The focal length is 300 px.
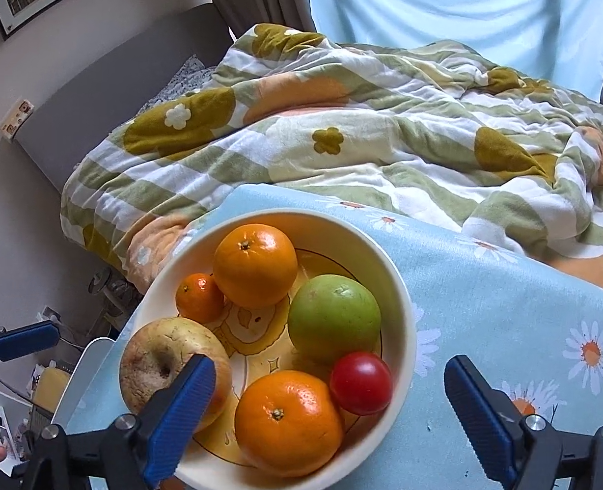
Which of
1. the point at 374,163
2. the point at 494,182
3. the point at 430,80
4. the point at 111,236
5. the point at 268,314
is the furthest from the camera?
the point at 111,236

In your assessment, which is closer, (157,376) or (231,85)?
(157,376)

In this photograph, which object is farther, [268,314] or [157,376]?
[268,314]

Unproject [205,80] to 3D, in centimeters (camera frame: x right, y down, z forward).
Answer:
(-37.9, -64.5, 100.7)

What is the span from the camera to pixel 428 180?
1.607 feet

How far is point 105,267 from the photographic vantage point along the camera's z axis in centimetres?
104.1

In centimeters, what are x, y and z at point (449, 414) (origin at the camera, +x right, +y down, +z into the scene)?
(8.6, 9.8, 14.1)

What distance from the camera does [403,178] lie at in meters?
0.499

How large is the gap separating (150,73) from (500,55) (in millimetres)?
1416

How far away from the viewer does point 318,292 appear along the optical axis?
0.155 m

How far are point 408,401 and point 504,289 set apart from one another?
4.10 inches

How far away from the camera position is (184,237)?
0.586 m

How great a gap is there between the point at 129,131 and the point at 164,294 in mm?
716

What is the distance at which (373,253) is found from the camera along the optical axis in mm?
182

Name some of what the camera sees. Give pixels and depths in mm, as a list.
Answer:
- green fruit (334, 317): 147 mm
- rumpled flowered duvet (376, 138): 559 mm
- cream bowl (400, 295): 159 mm
- wrinkled apple (160, 364): 145 mm
- red fruit (361, 384): 127 mm
- small mandarin (199, 298): 199 mm

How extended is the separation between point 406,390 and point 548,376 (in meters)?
0.107

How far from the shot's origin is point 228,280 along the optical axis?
0.188 m

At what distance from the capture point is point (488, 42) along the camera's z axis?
0.841 m
